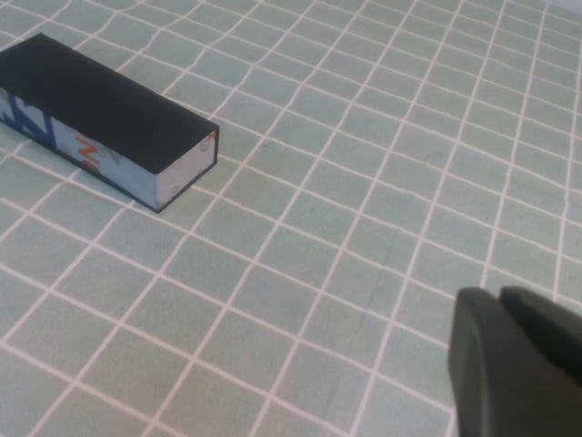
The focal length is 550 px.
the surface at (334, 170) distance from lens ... 17.1in
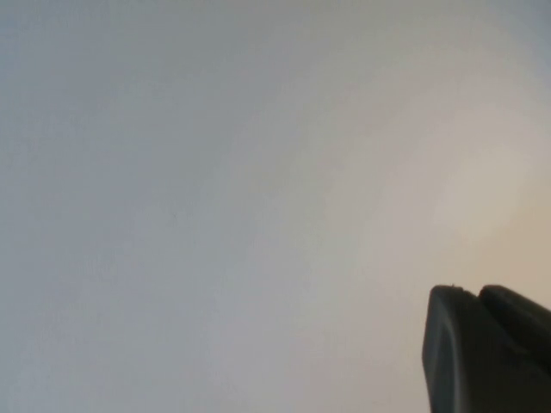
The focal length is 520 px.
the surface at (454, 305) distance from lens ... 3.9in
